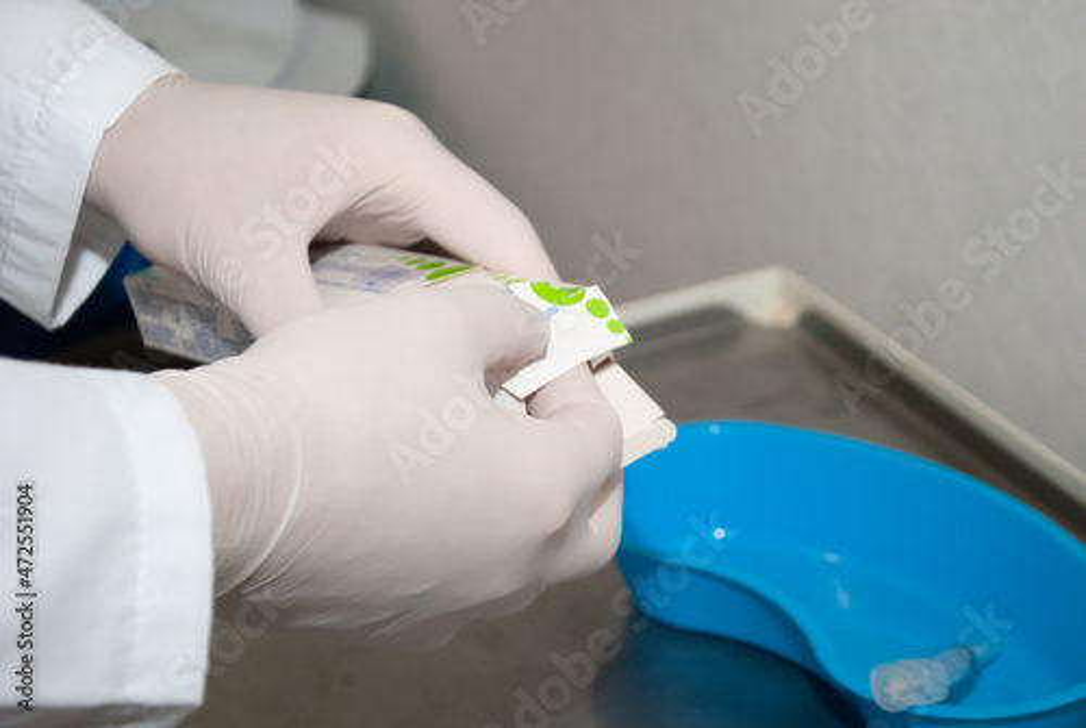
**Question:** Estimate the true distance between the medicine package at [411, 270] and the white latex glove at [292, 190]. [m] Reply in plain English.
**Answer:** The white latex glove at [292, 190] lies at a distance from the medicine package at [411, 270] of about 0.046 meters.

**Question:** the depth at the white latex glove at [292, 190], in m? Reply in plain English.
**Answer:** From the viewpoint of this photo, the white latex glove at [292, 190] is 0.507 meters away.

**Question:** What's the camera depth reading for the medicine package, in m? Reply in plain English.
**Answer:** Seen from the camera, the medicine package lies at a depth of 0.507 meters.

**Question:** Could you check if the surface at [691, 522] is closer to the camera than 1.3 meters?
**Answer:** yes

